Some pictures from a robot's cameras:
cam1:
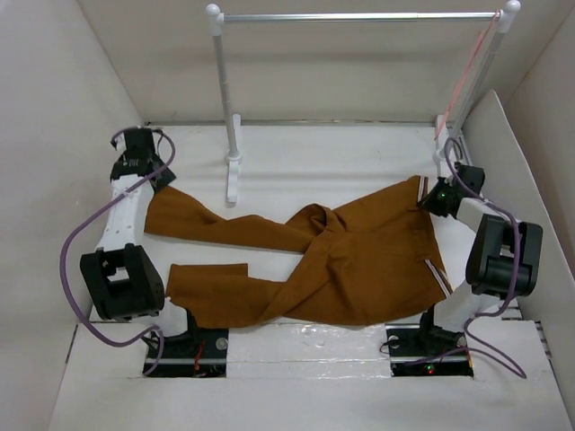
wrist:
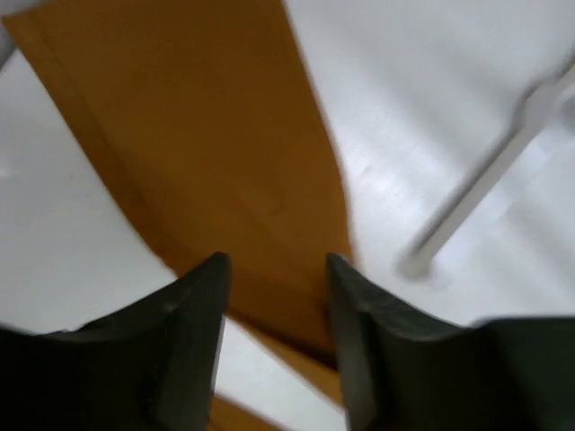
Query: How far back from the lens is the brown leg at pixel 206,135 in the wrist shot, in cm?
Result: 26.6 centimeters.
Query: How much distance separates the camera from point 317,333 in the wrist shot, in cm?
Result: 31.7 centimeters.
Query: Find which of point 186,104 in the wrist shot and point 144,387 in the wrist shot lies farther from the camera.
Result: Point 186,104 in the wrist shot.
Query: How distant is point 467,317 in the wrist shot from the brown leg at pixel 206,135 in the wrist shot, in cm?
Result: 30.3 centimeters.
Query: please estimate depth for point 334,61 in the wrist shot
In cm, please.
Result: 27.7 centimeters.
